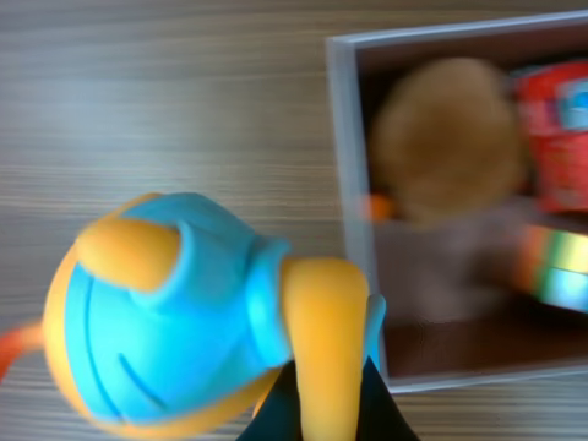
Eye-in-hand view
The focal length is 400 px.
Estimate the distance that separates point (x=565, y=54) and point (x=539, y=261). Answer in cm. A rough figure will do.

That's roughly 14 centimeters.

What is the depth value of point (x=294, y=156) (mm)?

The depth is 300 millimeters.

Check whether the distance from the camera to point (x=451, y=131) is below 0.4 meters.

Yes.

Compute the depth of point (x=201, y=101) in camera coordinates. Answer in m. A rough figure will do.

I'd say 0.30 meters.

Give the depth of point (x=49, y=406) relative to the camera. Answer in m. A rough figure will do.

0.33 meters, roughly.

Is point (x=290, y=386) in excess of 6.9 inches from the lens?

No.

